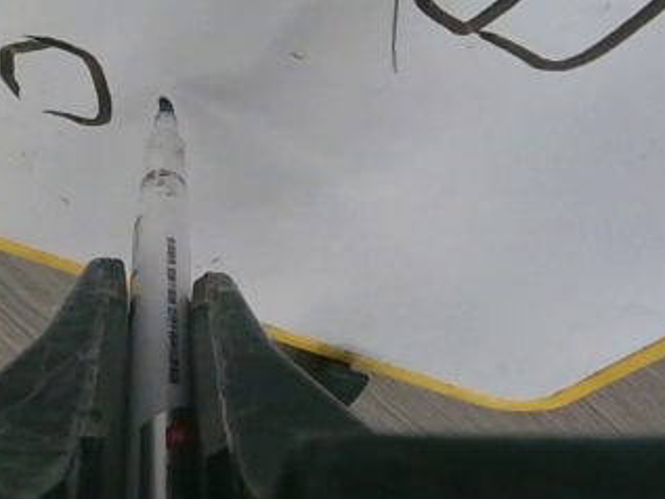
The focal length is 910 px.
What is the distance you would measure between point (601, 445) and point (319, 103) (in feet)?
0.53

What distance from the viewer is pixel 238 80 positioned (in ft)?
0.62

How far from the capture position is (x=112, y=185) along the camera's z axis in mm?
229

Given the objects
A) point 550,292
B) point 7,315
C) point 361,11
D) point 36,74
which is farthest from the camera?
point 7,315

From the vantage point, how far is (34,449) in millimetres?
75

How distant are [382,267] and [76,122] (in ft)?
0.30

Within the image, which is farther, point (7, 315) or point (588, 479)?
point (7, 315)

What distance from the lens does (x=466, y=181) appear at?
0.695 ft

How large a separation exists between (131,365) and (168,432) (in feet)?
0.06

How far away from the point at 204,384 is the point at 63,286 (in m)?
0.20

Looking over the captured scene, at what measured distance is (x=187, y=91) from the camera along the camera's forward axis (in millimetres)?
195

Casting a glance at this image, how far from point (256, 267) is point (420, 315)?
4.9 cm

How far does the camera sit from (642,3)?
16.4cm

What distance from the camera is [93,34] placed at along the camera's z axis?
182 mm

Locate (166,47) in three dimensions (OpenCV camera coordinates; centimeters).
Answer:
(-3.4, -4.2, 18.4)

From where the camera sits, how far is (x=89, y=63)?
19.0 centimetres

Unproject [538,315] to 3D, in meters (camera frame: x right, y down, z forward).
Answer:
(0.054, 0.017, 0.258)

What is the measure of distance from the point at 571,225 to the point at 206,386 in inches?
5.50

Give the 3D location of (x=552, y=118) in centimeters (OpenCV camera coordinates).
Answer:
(4.4, -2.7, 19.1)

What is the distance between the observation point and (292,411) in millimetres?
90

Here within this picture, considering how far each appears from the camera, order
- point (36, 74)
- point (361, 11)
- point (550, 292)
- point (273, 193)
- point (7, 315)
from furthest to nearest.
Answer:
point (7, 315), point (550, 292), point (273, 193), point (36, 74), point (361, 11)

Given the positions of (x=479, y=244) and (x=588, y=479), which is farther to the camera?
(x=479, y=244)

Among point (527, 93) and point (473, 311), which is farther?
point (473, 311)
